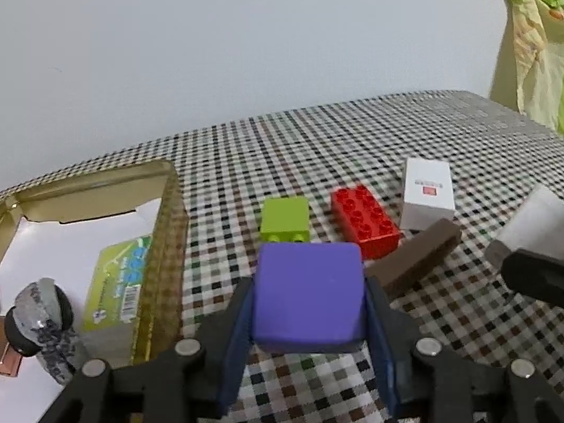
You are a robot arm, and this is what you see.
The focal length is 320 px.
Input: The purple block at (x=310, y=288): how wide (cm)?
Output: roughly 3.5 cm
Input: Tell which is farther away: the gold tin tray at (x=117, y=190) or the purple block at (x=310, y=288).
Output: the gold tin tray
Input: how far away is the gold tin tray at (x=117, y=190) from the purple block at (x=310, y=288)
Give it in cm.
Output: roughly 19.4 cm
